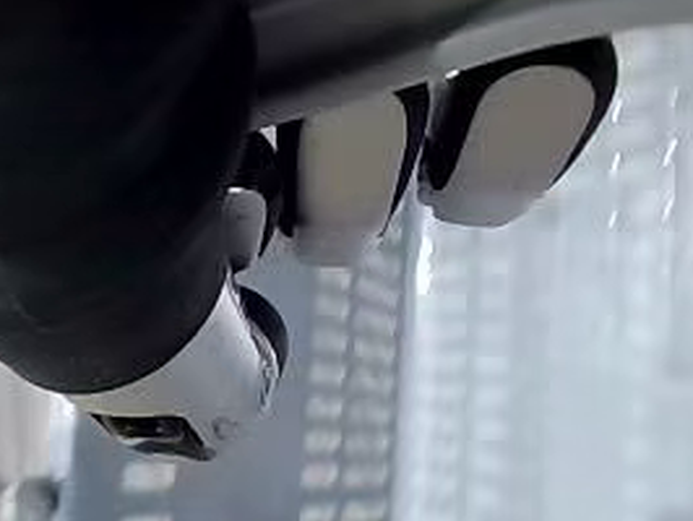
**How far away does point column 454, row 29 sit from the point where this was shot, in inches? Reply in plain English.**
The estimated depth of point column 454, row 29 from the camera is 3.0 inches.

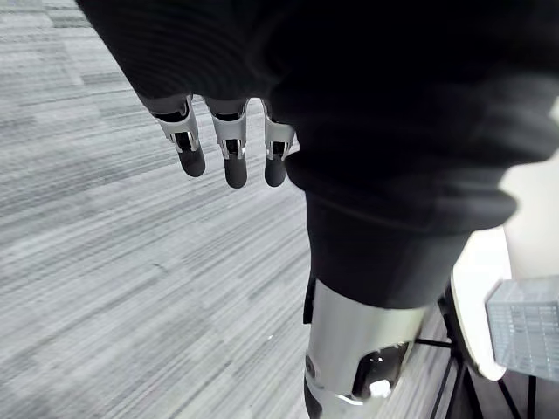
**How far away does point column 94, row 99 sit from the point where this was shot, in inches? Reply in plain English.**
The estimated depth of point column 94, row 99 from the camera is 20.2 inches.

